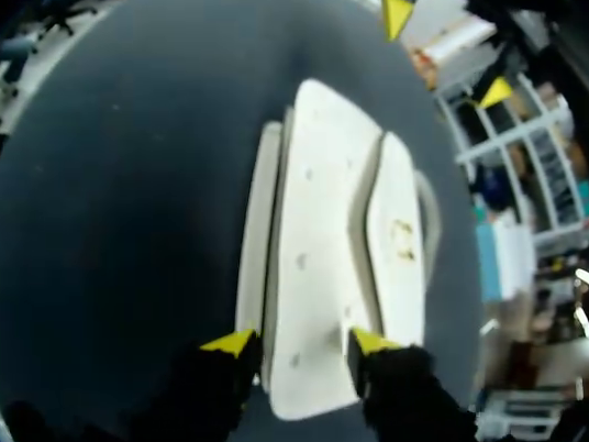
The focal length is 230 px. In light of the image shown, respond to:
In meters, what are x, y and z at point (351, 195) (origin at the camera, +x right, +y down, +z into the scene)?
(0.033, -0.016, 0.136)

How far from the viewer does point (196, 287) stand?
0.132 meters

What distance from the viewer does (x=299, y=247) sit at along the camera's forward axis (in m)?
0.108

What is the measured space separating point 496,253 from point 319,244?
1.628 meters

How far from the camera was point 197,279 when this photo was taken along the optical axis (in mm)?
133

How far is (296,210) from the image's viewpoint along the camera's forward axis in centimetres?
11.2

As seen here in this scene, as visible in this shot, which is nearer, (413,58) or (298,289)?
(298,289)

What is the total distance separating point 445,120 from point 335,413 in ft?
12.040

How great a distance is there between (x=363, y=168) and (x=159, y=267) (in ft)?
0.473

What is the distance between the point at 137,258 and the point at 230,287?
0.063m

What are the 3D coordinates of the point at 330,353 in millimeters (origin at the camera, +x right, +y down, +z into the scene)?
(18, 65, 102)

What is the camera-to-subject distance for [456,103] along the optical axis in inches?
107.16

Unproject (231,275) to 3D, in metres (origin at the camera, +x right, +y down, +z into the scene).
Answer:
(-0.041, 0.035, 0.144)

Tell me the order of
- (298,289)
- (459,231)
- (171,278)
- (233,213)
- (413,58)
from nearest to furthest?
(298,289) < (171,278) < (233,213) < (459,231) < (413,58)

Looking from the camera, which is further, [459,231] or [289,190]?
[459,231]

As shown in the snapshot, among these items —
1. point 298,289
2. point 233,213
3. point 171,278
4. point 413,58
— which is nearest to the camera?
point 298,289

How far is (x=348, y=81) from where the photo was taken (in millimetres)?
283

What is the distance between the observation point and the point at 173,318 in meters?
0.119

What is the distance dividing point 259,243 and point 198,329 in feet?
0.224

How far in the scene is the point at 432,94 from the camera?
8.947 feet

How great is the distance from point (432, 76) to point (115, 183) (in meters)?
3.531

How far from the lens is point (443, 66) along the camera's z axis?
2.286 m

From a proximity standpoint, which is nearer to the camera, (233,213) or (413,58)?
(233,213)
